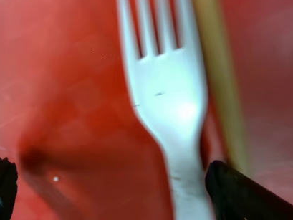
Say how the jaws should travel, in their own frame, to arrive at the white fork at (x=171, y=98).
(a) 2.1cm left, 3.4cm down, 0.2cm forward
(b) 2.1cm right, 3.4cm up, 0.2cm forward
(c) 2.1cm right, 3.4cm down, 0.2cm forward
(d) 2.1cm left, 3.4cm up, 0.2cm forward
Answer:
(b)
Say how the jaws should travel, in their own frame, to arrive at the wooden chopsticks at (x=214, y=55).
(a) 3.6cm left, 4.8cm up, 0.8cm forward
(b) 3.6cm right, 4.8cm down, 0.8cm forward
(c) 3.6cm right, 4.8cm up, 0.8cm forward
(d) 3.6cm left, 4.8cm down, 0.8cm forward
Answer:
(c)
